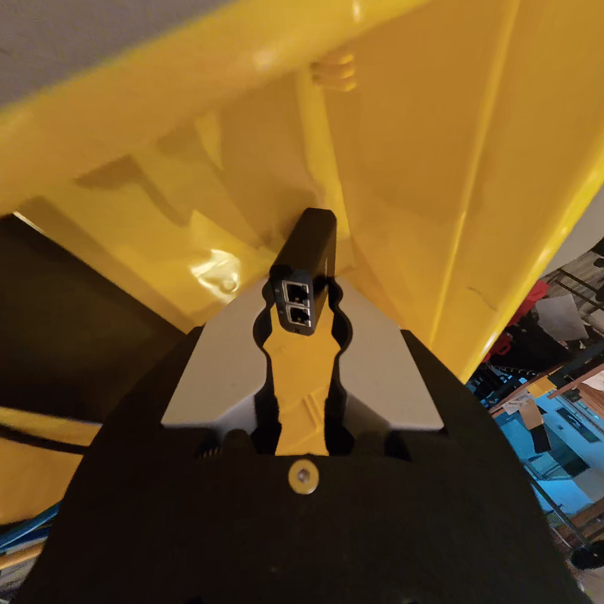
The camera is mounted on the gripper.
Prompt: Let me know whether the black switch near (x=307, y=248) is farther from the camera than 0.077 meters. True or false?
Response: true

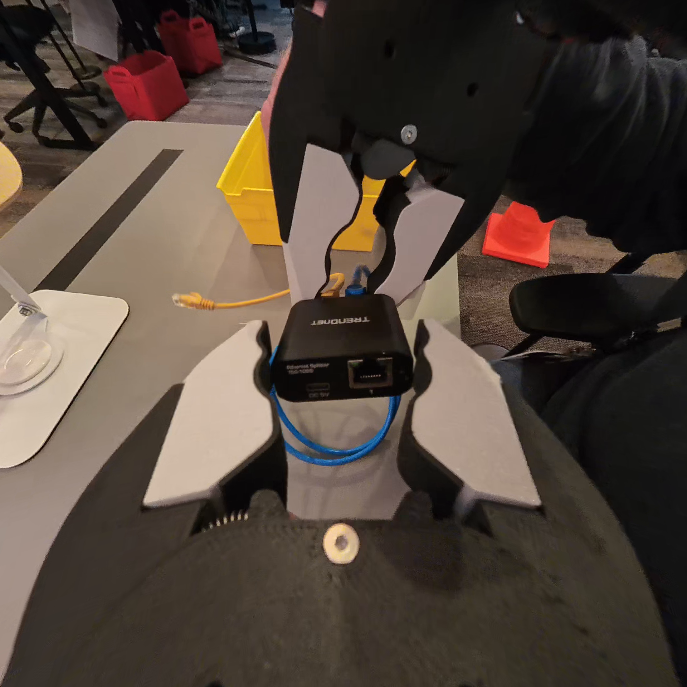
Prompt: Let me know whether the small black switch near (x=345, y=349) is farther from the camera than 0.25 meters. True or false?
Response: false

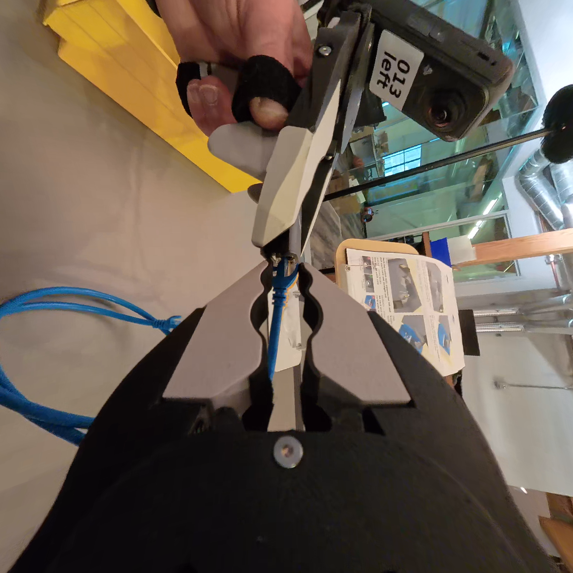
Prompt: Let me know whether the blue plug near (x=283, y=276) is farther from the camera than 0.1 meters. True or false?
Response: true

